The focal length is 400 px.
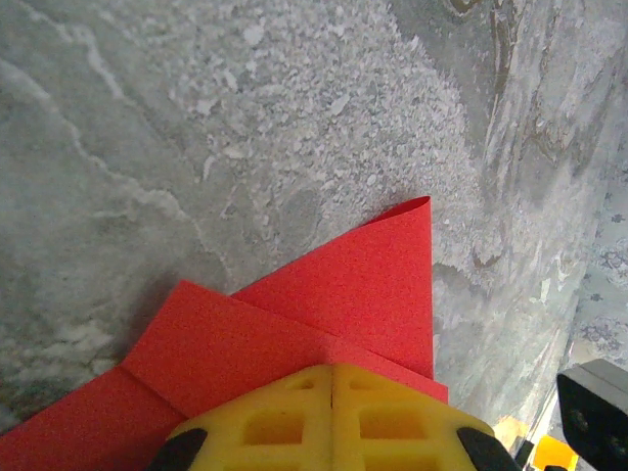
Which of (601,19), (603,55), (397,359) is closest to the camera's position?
(397,359)

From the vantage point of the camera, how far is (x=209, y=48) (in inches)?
2.17

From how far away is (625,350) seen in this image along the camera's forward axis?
0.540 m

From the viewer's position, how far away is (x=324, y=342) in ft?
0.276

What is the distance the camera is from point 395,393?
0.074m

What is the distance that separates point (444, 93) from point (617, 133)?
401 mm

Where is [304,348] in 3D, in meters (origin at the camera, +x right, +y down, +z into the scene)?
(-0.002, 0.023, 0.081)

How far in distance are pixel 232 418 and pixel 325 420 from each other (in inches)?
0.62

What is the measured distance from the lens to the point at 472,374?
0.197 meters

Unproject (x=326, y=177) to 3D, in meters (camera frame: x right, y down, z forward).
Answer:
(0.003, -0.012, 0.080)

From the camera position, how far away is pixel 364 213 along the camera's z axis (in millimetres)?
93

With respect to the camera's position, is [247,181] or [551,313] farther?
[551,313]

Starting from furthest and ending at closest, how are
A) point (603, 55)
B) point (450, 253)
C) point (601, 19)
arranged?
point (603, 55), point (601, 19), point (450, 253)

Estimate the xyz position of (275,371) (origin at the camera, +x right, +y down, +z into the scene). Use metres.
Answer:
(-0.007, 0.026, 0.078)

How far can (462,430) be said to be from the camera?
0.062m

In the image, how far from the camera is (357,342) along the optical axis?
9.3 cm

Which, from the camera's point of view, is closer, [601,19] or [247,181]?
[247,181]

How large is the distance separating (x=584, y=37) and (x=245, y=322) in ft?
0.779

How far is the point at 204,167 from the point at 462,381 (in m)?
0.175

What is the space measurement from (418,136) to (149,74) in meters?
0.071

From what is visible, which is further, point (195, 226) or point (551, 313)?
point (551, 313)

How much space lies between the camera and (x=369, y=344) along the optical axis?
0.096m

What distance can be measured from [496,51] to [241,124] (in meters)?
0.104
